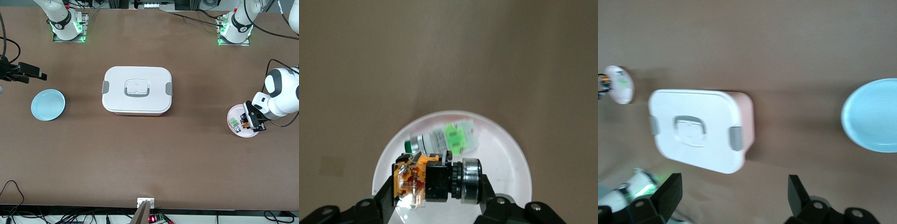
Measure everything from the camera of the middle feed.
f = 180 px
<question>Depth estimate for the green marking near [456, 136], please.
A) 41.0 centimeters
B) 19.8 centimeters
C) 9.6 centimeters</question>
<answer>B</answer>
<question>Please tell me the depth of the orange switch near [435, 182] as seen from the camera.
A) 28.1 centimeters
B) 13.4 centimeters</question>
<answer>B</answer>
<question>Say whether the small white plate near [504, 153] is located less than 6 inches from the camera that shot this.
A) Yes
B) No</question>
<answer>B</answer>
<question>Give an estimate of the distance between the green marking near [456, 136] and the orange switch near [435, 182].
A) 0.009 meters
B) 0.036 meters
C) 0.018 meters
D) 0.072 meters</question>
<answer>D</answer>
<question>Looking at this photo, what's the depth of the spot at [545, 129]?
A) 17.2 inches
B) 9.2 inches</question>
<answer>B</answer>
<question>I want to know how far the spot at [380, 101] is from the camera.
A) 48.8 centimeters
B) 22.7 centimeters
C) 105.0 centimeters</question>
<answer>B</answer>
